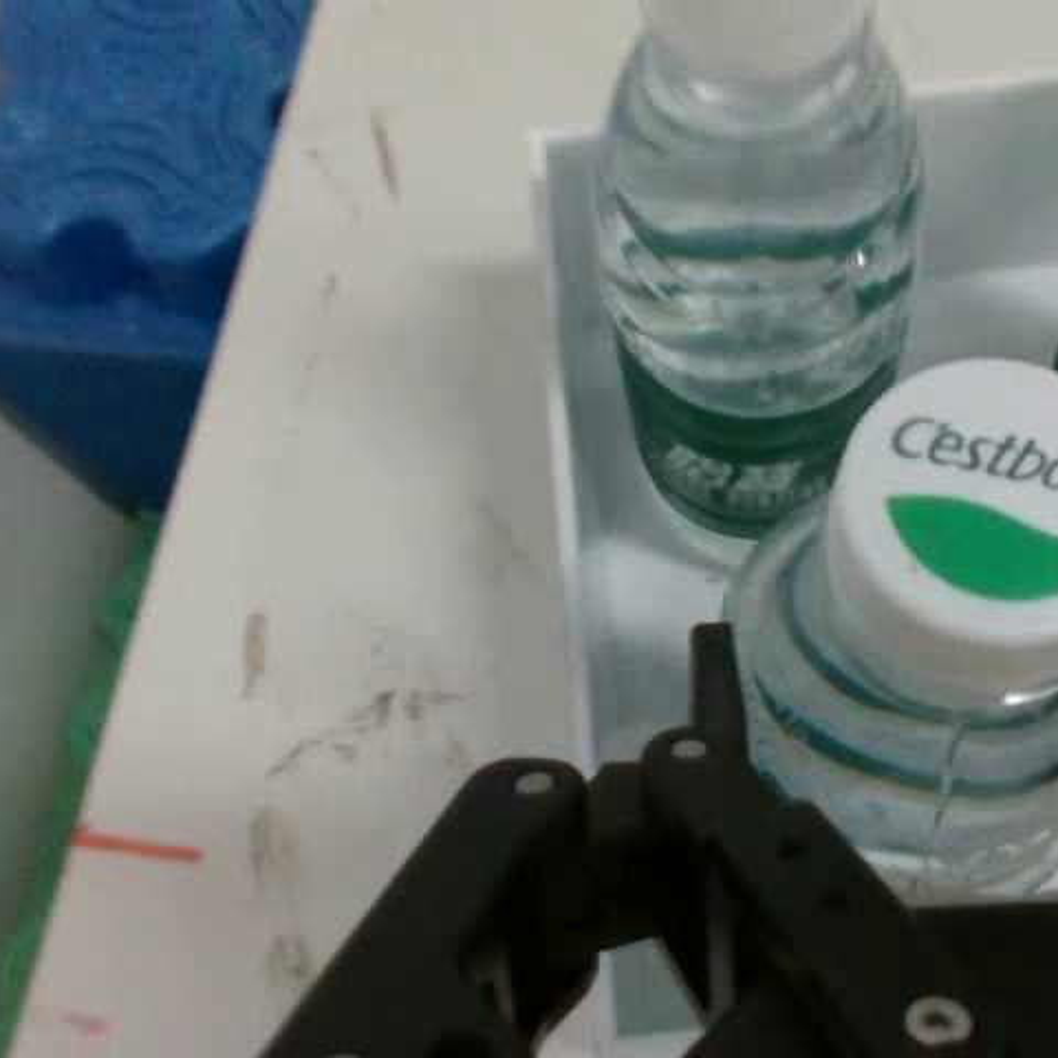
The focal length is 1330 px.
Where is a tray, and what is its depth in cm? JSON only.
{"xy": [1023, 153], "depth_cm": 31.3}
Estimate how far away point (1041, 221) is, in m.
0.34
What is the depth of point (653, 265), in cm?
21.3
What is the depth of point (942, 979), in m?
0.10
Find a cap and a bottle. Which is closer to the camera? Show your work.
Cap: at (992, 523), depth ≈ 14.1 cm
Bottle: at (759, 155), depth ≈ 19.2 cm
Depths: 14.1 < 19.2
Closer: cap
